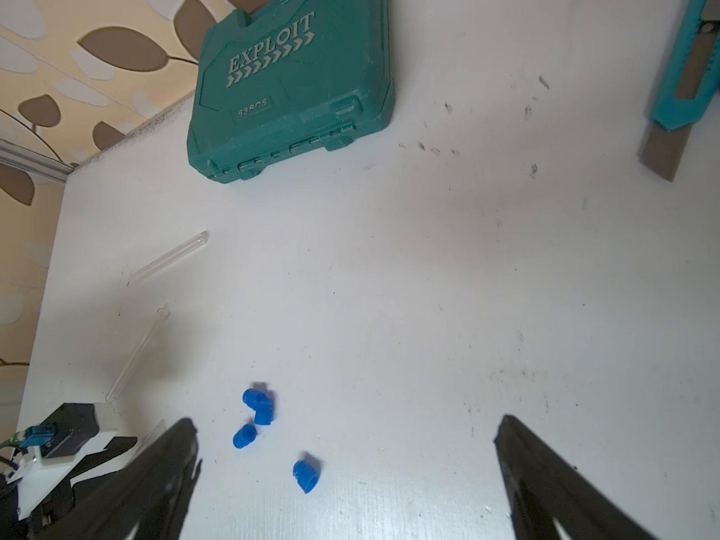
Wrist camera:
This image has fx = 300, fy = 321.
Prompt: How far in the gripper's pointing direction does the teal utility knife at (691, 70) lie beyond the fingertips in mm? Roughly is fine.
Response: 154mm

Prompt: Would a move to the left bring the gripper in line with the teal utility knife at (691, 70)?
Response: No

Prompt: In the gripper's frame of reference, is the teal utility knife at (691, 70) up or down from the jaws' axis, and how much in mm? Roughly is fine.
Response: Up by 104mm

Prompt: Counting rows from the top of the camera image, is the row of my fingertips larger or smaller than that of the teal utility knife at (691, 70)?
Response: Larger

